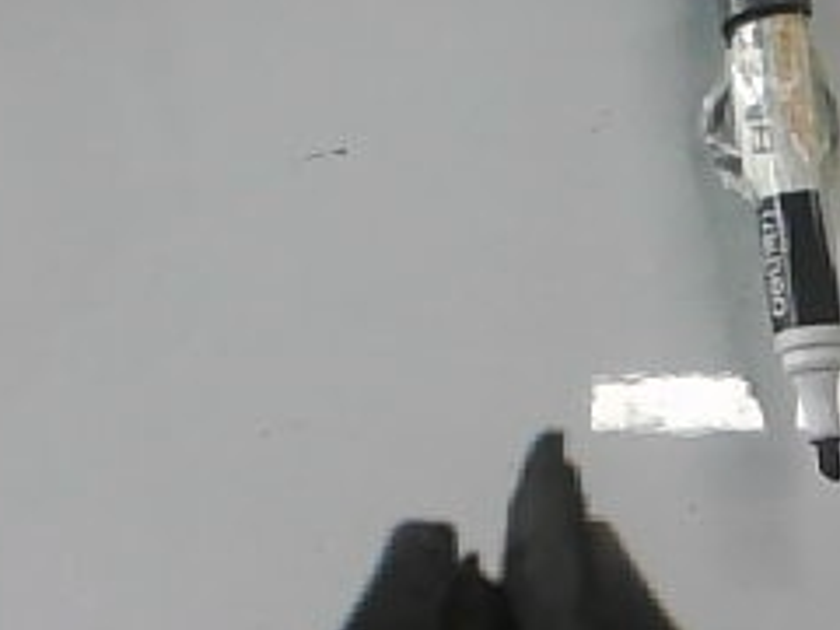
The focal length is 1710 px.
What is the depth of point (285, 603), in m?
0.361
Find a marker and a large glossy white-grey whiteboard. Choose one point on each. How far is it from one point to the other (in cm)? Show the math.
Marker: at (768, 117), depth ≈ 35.6 cm
Large glossy white-grey whiteboard: at (54, 47), depth ≈ 38.1 cm
Gap in the image plane ≈ 15.6 cm
Depth gap = 38.1 - 35.6 = 2.5 cm
Total distance = √(gap in the image plane² + depth gap²) = √(15.6² + 2.5²) = 15.8 cm
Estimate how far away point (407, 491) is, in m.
0.366
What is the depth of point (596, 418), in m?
0.369
